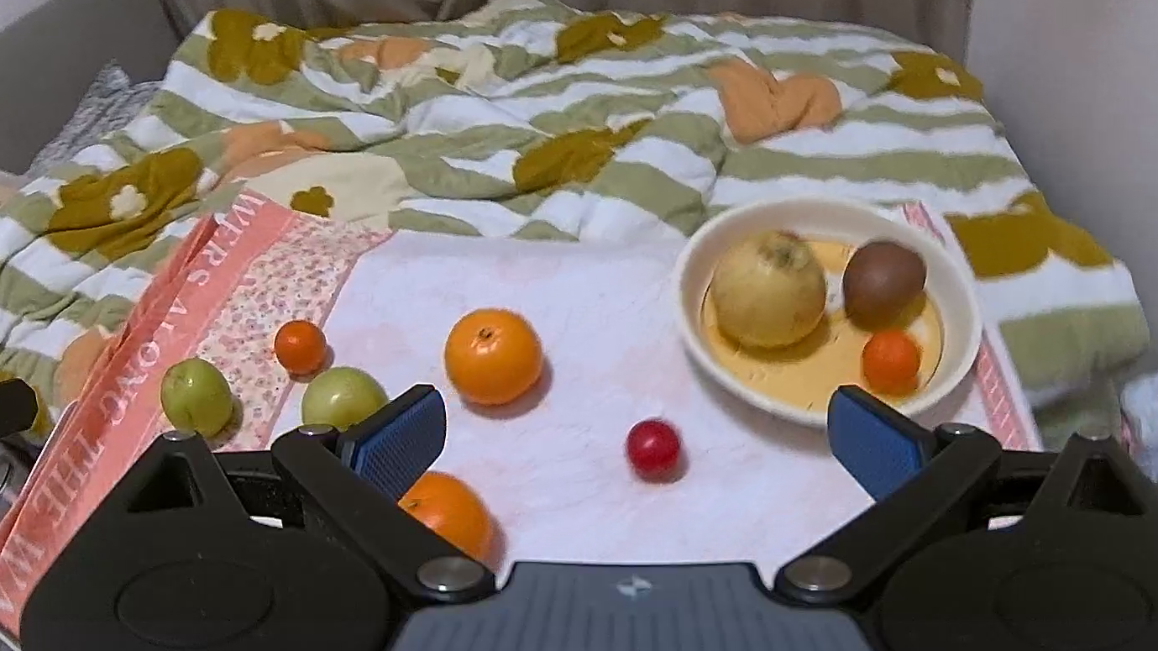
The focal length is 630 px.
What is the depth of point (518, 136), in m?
0.93
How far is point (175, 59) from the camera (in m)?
1.00
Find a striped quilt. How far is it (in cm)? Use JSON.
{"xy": [539, 121], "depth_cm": 100.6}
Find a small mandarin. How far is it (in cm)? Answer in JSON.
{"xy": [892, 359], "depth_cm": 33.2}
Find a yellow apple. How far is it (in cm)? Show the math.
Position in the image: (767, 288)
Endpoints: (707, 294), (827, 294)
Size in pixels = 827 - 707 = 120 px
Physical size ≈ 7.2 cm
Distance from the camera = focal length · physical size / size in pixels = 630 · 7.2 / 120 = 37.8 cm
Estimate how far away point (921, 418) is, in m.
0.33
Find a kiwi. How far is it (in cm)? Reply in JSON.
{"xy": [883, 280], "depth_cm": 37.4}
